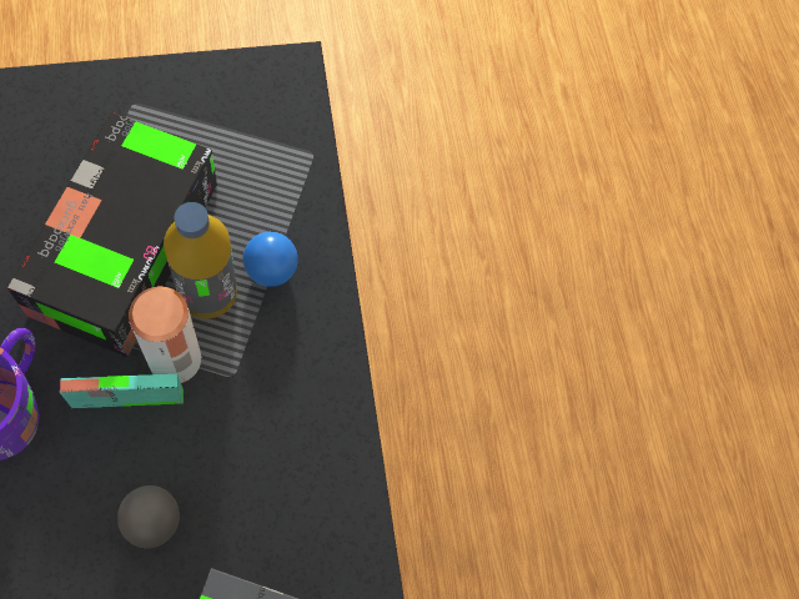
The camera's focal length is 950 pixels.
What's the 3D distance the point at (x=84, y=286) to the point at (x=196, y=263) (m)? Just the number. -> 0.124
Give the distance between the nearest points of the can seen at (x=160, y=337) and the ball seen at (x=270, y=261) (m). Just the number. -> 0.084
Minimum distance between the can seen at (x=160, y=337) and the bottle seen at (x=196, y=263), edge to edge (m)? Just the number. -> 0.025
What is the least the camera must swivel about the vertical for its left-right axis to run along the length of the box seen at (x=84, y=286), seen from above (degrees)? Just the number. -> 69
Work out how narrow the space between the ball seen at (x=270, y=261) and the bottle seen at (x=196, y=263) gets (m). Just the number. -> 0.012
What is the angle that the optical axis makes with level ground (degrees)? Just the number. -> 67
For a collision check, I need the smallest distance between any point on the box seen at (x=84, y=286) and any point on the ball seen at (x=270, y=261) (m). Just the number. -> 0.067
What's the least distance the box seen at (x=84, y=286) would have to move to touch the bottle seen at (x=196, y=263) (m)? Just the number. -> 0.013
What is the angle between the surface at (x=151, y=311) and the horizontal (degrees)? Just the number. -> 0
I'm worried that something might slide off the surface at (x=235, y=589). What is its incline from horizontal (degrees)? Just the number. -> 0
